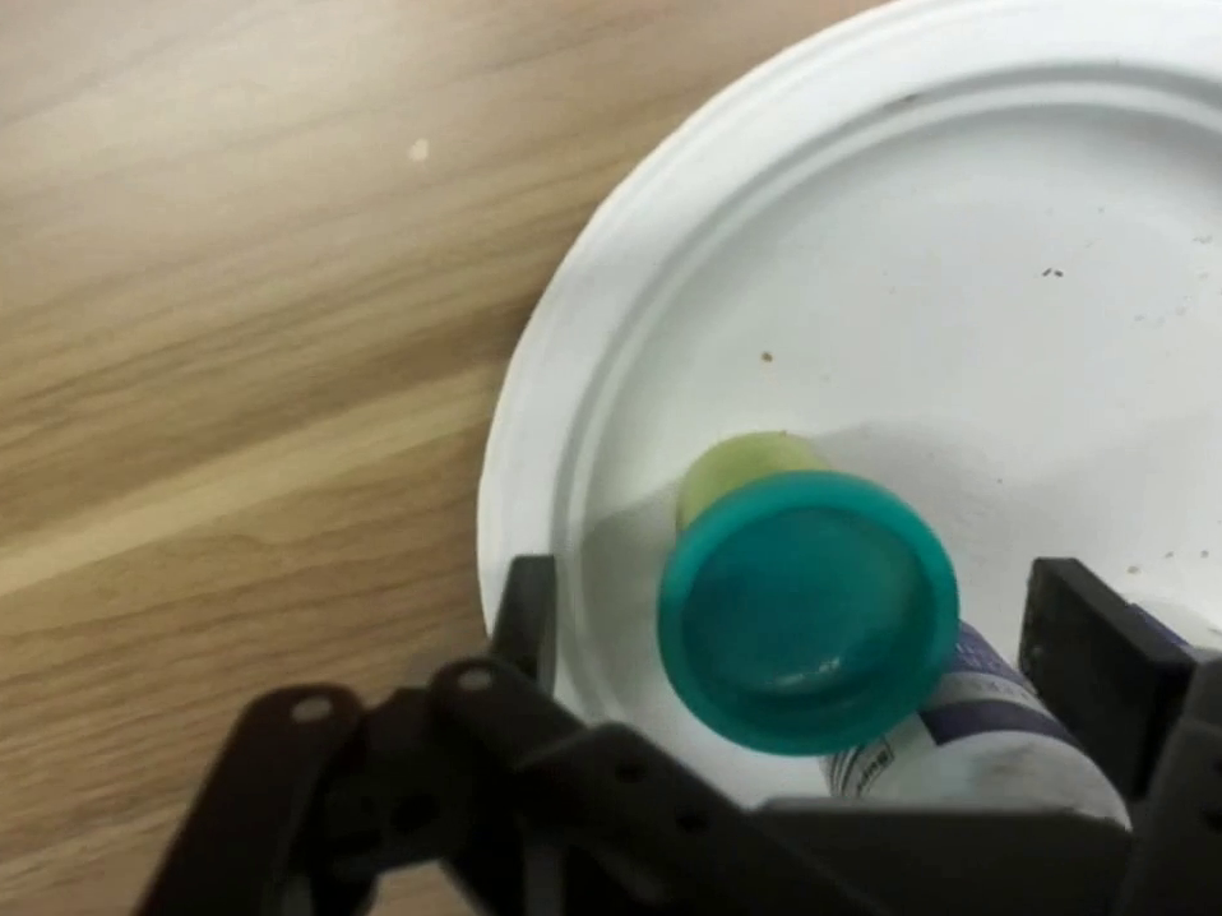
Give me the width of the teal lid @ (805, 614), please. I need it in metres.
approximately 0.052 metres
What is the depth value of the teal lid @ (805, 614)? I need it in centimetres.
approximately 16.0 centimetres
